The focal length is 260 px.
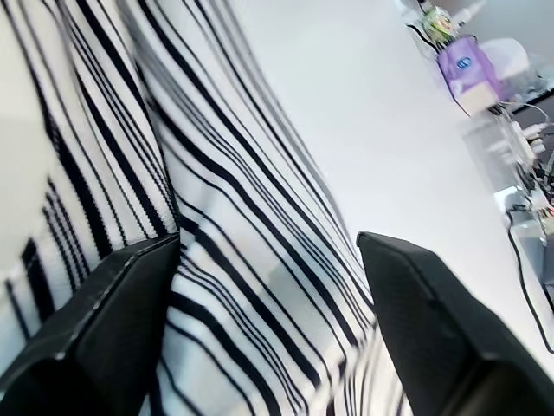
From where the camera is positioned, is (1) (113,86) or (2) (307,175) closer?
(1) (113,86)

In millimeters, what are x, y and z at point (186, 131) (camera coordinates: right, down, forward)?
(-37, -38, 110)

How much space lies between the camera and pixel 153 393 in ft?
0.239

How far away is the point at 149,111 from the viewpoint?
105 mm

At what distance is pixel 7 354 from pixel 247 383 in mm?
63

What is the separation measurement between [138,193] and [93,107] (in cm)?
3.5

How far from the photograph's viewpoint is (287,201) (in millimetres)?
123

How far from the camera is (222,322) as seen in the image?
8.6 centimetres

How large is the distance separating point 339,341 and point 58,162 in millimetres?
115

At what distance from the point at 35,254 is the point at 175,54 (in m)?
0.103

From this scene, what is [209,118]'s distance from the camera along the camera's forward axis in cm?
11.8

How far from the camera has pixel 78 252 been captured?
0.241 ft

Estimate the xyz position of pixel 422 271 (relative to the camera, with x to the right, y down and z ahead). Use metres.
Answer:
(0.036, 0.012, 0.065)

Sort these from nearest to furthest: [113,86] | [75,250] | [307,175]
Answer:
[75,250], [113,86], [307,175]

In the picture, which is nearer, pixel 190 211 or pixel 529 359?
pixel 529 359

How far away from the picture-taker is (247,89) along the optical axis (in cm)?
14.0

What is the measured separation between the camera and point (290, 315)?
0.332 feet

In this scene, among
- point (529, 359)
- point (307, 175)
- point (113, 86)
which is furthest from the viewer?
point (307, 175)

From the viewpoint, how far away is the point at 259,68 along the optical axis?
0.501ft

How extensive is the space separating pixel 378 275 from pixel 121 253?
77 mm

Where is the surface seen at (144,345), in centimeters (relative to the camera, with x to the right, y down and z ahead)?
(-3.5, 3.3, 7.1)

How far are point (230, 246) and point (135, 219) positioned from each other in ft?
0.109

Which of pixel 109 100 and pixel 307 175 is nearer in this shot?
pixel 109 100
